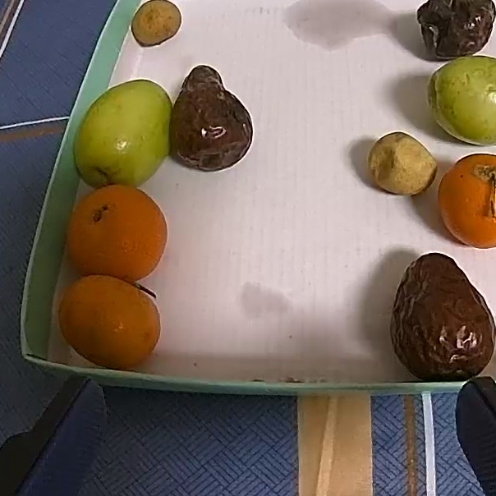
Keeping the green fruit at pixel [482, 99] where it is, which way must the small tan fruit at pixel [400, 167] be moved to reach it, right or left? right
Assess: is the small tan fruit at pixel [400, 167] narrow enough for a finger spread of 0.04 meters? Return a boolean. true
